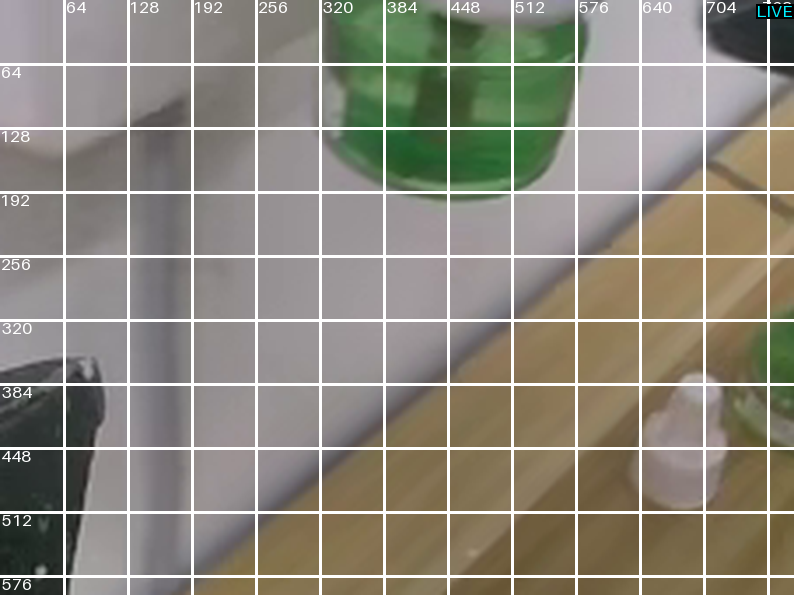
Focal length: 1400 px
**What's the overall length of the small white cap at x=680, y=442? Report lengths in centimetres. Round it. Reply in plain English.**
I make the small white cap at x=680, y=442 about 4 cm.

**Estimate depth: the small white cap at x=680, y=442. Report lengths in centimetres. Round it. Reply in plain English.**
Estimated at 41 cm.

